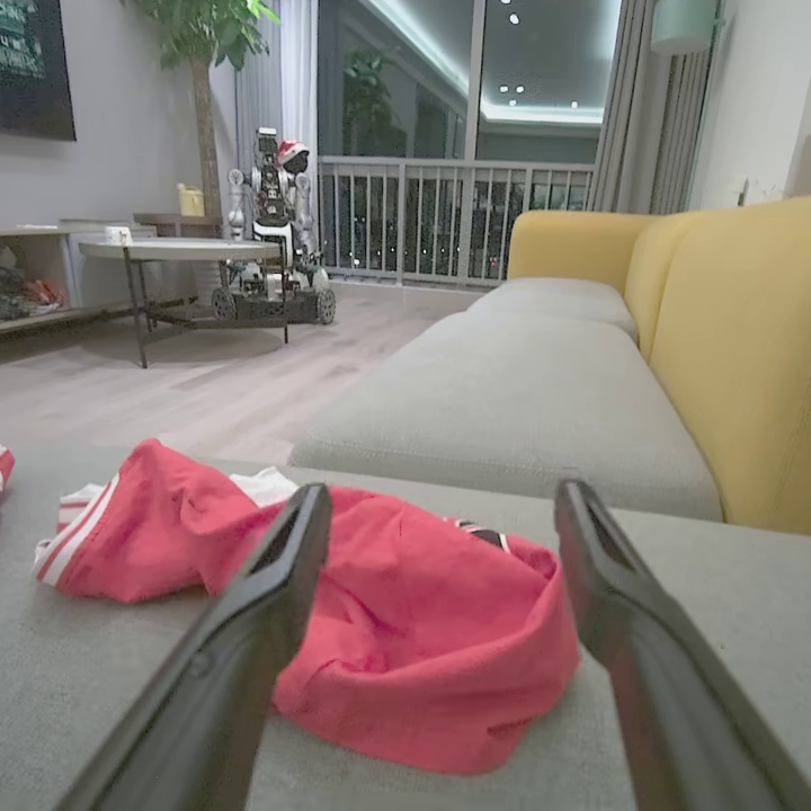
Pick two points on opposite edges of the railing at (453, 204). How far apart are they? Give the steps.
Real span ≈ 82.2 cm
Endpoints: (451, 282), (455, 160)
Span in pixels = √((455 - 451)² + (282 - 160)²) = 122 px
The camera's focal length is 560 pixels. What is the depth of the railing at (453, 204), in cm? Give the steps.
Depth = focal length · real span / span in pixels = 560 · 82.2 / 122 = 377.3 cm
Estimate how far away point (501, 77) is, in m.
3.662
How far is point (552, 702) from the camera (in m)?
0.253
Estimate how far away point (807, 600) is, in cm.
37.0
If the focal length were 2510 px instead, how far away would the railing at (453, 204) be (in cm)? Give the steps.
Depth = focal length · real span / span in pixels = 2510 · 82.2 / 122 = 1691.2 cm
